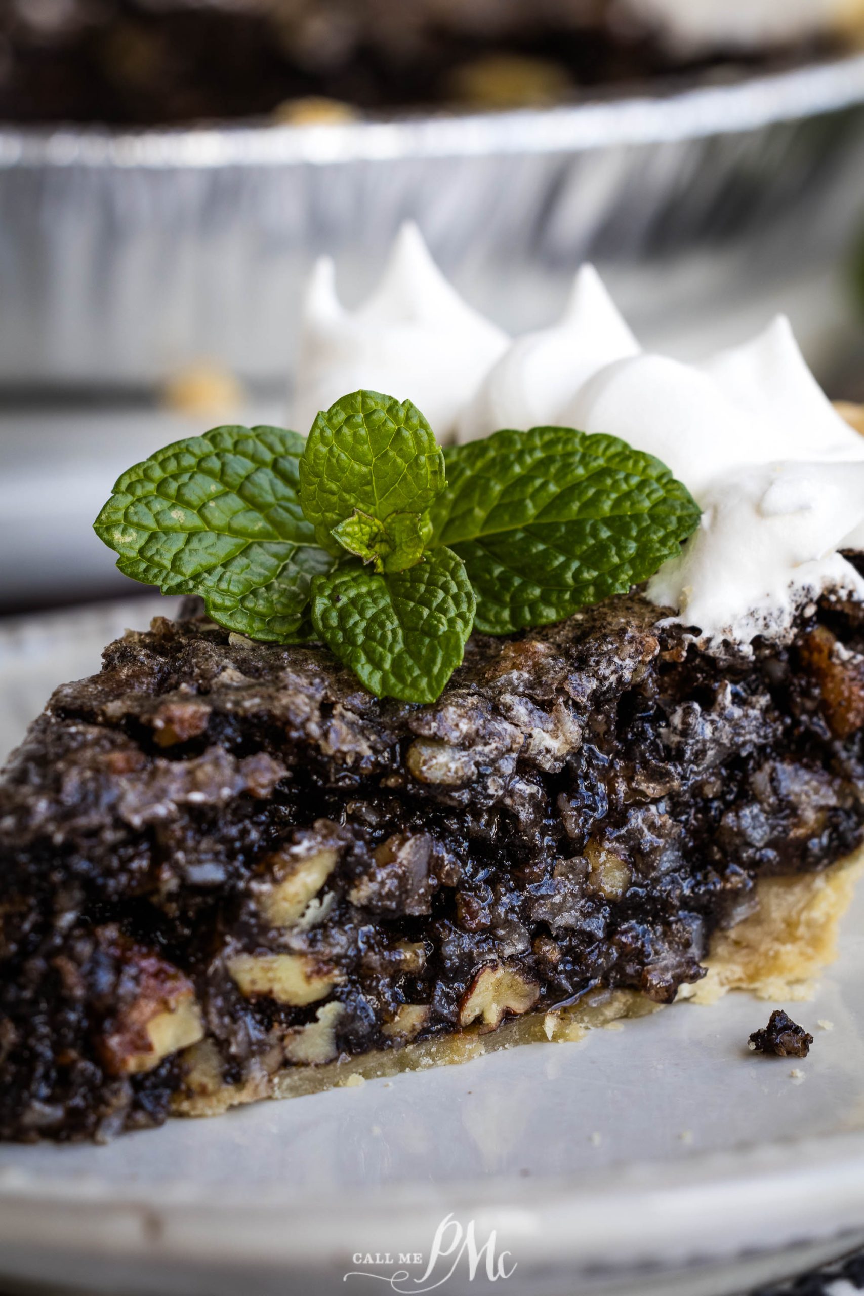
Could you figure out which of the chopped pecan near (284, 977) and the piped whipped cream swirl near (394, 340) is farther away? -> the piped whipped cream swirl
Report the depth value at the green mint leaf near (556, 521). -> roughly 22.4 cm
Range to the point at (706, 849)? -> roughly 22.5 cm
How far away does the mint sprig near (395, 531) sit from the point where this was shot? -> roughly 22.1 cm
What's the range from the camera to the point at (745, 500)? -> roughly 21.9 cm
How far from the camera would you say the point at (540, 583) is? -> roughly 22.1 cm
Work out how far the point at (620, 680) is from the camera's viewpoint. -> roughly 21.4 cm
